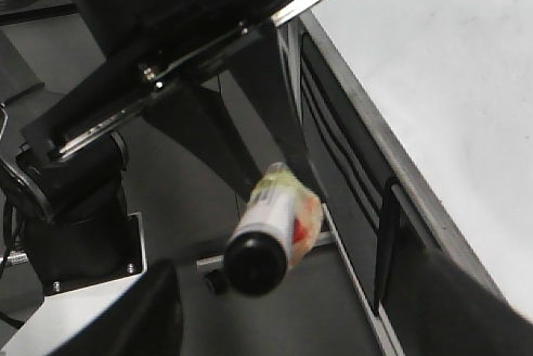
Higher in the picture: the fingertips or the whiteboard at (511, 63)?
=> the whiteboard at (511, 63)
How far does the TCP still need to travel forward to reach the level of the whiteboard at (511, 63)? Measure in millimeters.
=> about 333 millimeters
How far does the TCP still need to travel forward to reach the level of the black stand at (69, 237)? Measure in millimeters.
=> about 319 millimeters
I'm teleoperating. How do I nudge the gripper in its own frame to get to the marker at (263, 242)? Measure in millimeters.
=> left by 8 millimeters, up by 13 millimeters and back by 1 millimeter
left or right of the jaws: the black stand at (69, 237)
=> left
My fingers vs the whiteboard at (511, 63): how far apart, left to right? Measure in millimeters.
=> right by 178 millimeters
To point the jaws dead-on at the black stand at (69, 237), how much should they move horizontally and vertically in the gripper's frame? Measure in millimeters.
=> left by 199 millimeters and down by 168 millimeters
